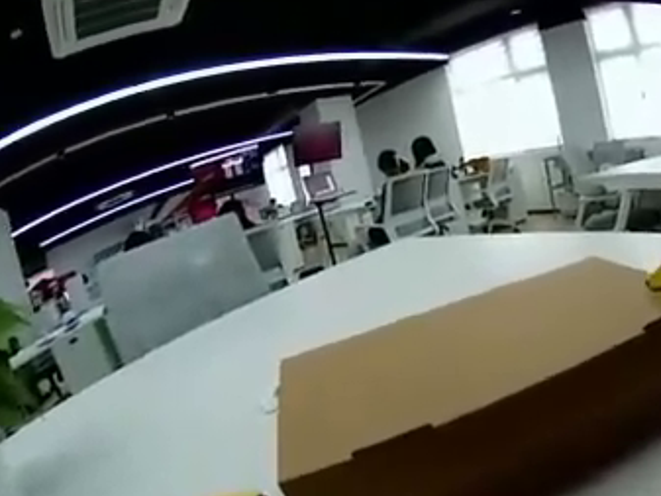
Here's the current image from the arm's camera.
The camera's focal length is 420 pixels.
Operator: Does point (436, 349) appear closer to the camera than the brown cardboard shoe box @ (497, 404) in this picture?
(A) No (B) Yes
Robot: A
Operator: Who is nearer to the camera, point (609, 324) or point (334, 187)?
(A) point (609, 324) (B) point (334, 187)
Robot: A
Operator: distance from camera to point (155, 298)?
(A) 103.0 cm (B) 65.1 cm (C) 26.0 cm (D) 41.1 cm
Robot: A
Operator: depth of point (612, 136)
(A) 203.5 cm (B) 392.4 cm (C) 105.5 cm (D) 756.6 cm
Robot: B
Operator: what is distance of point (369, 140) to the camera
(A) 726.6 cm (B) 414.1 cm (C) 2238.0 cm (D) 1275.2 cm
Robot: A
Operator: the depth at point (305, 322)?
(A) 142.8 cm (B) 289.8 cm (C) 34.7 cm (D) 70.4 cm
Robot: D
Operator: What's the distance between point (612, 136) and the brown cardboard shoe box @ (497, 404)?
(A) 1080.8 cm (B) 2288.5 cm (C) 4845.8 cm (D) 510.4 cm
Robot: D
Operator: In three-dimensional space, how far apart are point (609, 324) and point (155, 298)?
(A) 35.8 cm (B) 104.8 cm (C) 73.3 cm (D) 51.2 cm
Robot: B
